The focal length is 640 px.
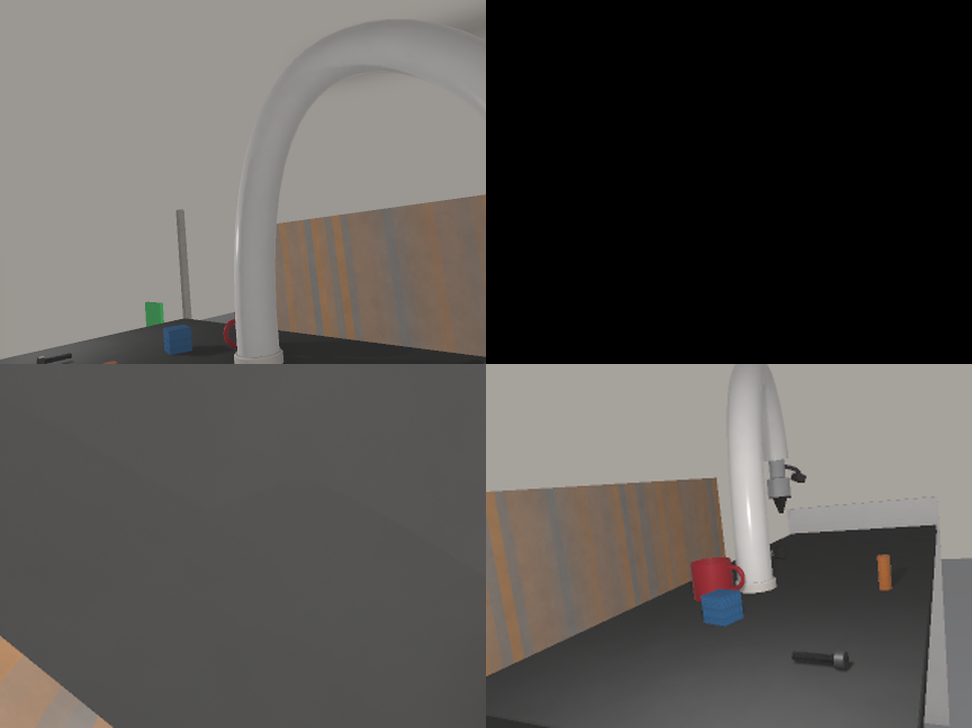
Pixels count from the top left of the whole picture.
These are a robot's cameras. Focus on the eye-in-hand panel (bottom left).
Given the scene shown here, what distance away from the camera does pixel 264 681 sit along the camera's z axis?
255mm

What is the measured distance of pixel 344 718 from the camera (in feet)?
0.846

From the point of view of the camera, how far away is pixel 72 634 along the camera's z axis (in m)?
0.256

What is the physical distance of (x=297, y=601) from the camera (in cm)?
24.1

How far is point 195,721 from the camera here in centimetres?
26.6

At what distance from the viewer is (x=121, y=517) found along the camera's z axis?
0.776 feet

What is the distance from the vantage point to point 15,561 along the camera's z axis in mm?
247

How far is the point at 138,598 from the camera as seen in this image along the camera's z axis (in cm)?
24.8

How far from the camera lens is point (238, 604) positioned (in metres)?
0.244
